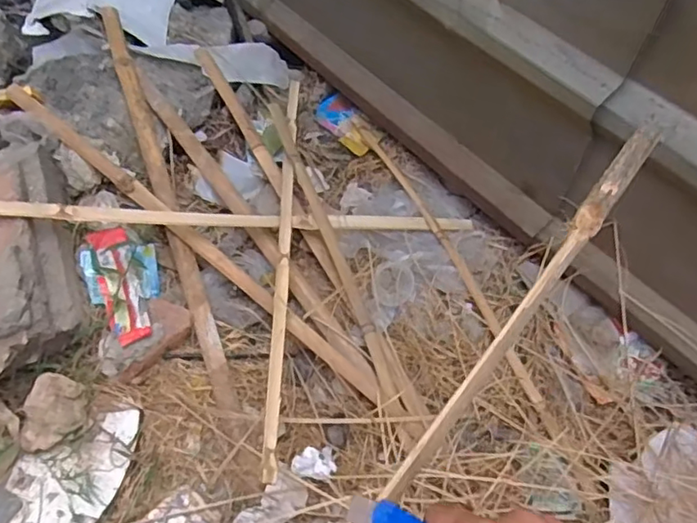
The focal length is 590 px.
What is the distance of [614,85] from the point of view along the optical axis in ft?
2.35

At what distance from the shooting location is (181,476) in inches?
30.72

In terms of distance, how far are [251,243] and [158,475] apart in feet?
1.22

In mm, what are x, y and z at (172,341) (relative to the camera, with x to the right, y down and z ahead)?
(-252, 114, 843)

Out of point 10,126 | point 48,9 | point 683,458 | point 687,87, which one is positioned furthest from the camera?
point 48,9

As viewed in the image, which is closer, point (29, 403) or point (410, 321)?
point (29, 403)

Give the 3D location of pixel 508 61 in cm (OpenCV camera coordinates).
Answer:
(21.8, -27.2, 80.1)

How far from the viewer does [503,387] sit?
854 mm

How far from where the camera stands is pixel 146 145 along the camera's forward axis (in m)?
0.97

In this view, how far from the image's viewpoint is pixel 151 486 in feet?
2.50

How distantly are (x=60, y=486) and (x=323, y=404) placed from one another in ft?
1.16

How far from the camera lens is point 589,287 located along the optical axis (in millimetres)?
916

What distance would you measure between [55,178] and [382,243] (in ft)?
1.78

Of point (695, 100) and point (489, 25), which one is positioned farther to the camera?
point (489, 25)

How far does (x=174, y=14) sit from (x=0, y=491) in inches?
35.91

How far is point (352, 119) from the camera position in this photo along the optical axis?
1130 mm

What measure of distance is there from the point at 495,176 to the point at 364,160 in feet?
0.81

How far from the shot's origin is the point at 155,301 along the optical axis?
876mm

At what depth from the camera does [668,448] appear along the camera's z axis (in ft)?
2.63

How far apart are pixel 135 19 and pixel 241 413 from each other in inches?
31.47

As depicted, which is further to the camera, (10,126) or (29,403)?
(10,126)

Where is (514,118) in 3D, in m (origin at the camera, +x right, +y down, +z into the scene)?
(0.253, -0.218, 0.900)

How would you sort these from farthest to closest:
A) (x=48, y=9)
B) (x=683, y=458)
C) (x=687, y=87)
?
(x=48, y=9)
(x=683, y=458)
(x=687, y=87)
